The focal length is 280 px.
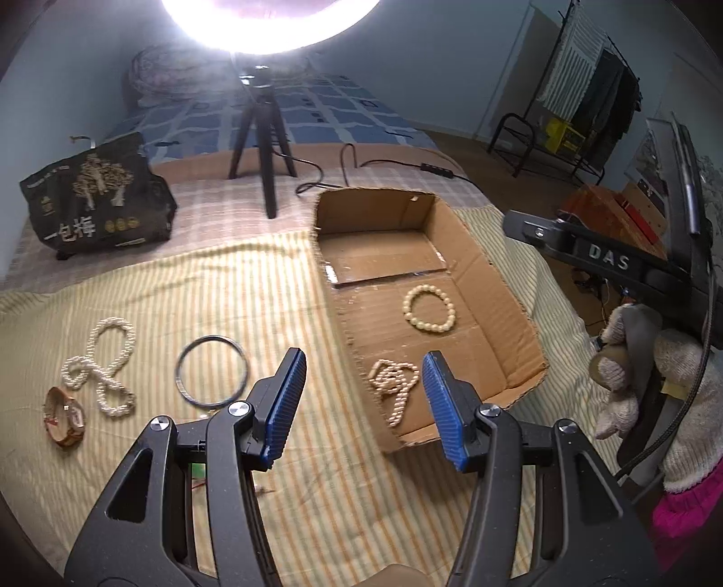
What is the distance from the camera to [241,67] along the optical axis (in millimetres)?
233

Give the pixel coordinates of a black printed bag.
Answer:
(97, 203)

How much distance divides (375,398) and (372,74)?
5.785 ft

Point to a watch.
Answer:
(63, 416)

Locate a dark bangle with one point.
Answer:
(213, 375)

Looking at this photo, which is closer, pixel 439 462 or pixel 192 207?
pixel 439 462

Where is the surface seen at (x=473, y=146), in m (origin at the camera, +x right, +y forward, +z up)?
(0.814, 1.749, 1.017)

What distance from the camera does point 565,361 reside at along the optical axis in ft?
0.964

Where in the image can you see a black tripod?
(262, 131)

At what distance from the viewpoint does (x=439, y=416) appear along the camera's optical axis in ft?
0.281

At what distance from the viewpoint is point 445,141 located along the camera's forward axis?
167.3 centimetres

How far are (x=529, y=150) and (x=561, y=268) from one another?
89.5 cm

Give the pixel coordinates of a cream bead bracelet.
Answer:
[429, 308]

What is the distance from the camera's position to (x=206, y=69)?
645mm

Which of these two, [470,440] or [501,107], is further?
[501,107]

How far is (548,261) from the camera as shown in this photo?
1045 mm

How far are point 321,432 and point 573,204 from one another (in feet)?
5.803

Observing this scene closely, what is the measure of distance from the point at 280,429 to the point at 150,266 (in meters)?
0.293

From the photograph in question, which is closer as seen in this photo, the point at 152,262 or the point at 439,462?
the point at 439,462

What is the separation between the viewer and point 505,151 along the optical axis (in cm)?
186.8

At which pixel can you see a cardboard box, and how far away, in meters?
(506,307), 0.263 meters

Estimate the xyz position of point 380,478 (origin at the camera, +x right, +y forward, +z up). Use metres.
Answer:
(0.015, 0.186, -0.157)

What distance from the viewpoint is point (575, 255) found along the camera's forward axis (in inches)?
4.14
